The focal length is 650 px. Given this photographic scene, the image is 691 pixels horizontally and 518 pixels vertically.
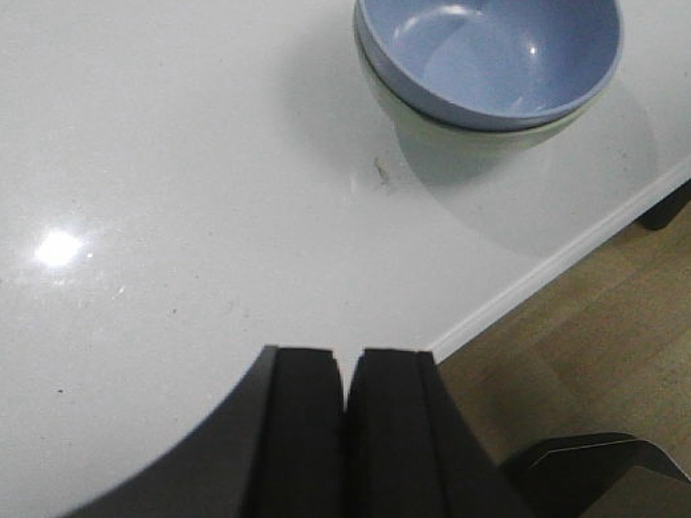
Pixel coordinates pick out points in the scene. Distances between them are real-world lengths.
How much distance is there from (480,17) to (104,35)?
0.222 m

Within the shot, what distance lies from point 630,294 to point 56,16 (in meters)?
1.054

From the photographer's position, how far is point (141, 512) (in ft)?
0.229

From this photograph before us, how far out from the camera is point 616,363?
112.0 centimetres

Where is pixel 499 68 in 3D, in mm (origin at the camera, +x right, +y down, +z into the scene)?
(86, -107, 362)

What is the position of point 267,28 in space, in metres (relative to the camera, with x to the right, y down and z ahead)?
(-0.047, -0.140, 0.393)

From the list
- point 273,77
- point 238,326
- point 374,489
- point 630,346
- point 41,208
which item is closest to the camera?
point 374,489

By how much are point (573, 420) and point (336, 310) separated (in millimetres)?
881

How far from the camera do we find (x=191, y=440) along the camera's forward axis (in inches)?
3.34

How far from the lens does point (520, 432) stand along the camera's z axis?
107.5cm

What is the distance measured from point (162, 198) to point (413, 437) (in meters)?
0.287

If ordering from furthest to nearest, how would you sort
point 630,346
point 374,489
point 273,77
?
point 630,346, point 273,77, point 374,489

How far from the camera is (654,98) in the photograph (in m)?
0.378

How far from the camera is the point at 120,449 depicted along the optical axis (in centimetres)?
30.1

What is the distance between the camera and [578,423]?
1.082 metres

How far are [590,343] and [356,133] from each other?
90.1 centimetres

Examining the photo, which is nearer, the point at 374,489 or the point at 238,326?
the point at 374,489

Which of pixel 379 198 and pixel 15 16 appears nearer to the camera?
pixel 379 198

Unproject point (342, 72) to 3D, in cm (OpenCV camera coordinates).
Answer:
(-0.2, -11.0, 38.2)

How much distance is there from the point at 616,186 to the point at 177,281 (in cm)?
24.0

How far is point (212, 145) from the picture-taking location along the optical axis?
36.2 centimetres

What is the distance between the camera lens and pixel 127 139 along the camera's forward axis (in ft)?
1.187
